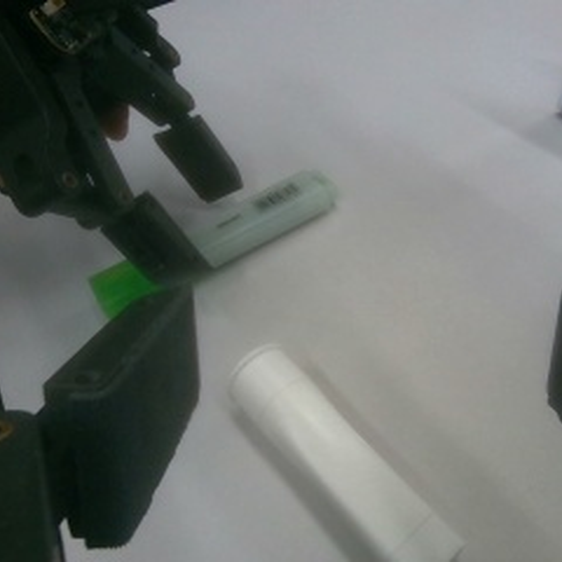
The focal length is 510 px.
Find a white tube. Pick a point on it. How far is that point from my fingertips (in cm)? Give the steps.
Where the fingertips would meet: at (367, 311), depth ~ 11.2 cm
White tube: at (406, 532), depth ~ 14.0 cm
Ahead = object depth - fingertip depth = 14.0 - 11.2 = 2.8 cm
Right of the fingertips ~ 1.3 cm
Down from the fingertips ~ 6.3 cm
Straight-line distance = sqrt(ahead**2 + right**2 + down**2) = sqrt(2.8**2 + 1.3**2 + 6.3**2) = 7.0 cm
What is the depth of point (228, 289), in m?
0.229
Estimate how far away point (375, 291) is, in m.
0.220
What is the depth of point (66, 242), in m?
0.261
